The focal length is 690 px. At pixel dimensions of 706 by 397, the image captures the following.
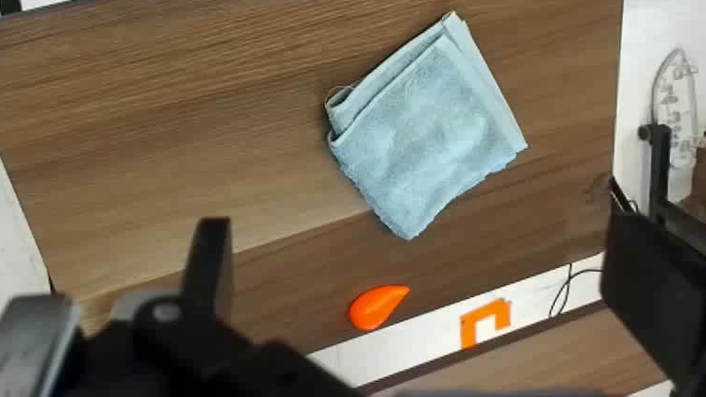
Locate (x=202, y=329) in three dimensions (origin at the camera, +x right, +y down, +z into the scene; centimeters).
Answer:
(-2.4, 2.1, 10.8)

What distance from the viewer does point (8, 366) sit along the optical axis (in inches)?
3.77

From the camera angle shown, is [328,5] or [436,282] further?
[436,282]

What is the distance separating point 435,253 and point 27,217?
0.438m

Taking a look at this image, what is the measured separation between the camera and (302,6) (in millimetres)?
605

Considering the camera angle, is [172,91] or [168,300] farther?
[172,91]

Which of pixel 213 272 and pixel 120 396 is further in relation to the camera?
pixel 213 272

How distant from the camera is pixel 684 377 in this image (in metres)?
0.134

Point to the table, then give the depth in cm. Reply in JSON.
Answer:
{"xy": [156, 136], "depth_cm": 62.6}

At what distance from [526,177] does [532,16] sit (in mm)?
188

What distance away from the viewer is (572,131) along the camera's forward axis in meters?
0.782

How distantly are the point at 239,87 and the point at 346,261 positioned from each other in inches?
9.72

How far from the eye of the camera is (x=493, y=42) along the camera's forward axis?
2.282 ft

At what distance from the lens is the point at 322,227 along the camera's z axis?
0.739m

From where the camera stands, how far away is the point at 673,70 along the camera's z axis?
5.243ft

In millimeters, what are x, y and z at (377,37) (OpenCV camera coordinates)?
(23, -152, 646)

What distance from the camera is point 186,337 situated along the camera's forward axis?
10.6 cm

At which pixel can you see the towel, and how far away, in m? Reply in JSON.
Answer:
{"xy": [428, 136], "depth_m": 0.709}

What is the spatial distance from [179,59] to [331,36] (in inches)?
5.48
